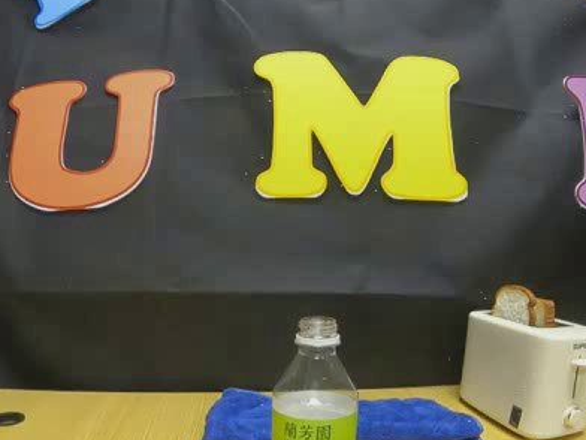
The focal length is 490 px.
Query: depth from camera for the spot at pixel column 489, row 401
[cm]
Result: 57.8
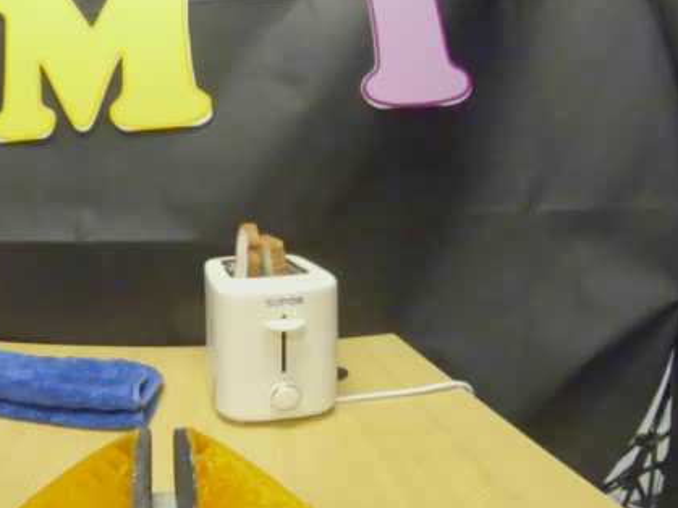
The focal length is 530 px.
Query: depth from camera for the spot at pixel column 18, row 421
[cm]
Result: 44.8
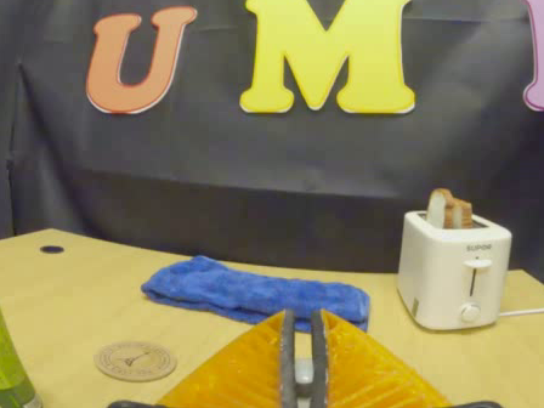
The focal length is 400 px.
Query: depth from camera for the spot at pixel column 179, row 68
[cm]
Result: 83.9
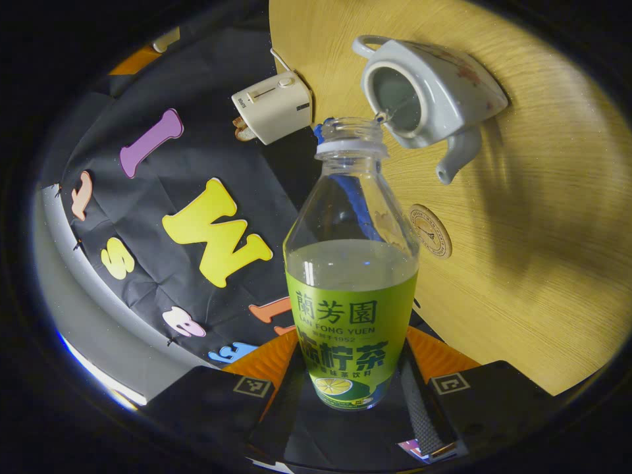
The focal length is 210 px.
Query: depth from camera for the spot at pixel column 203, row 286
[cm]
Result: 68.5
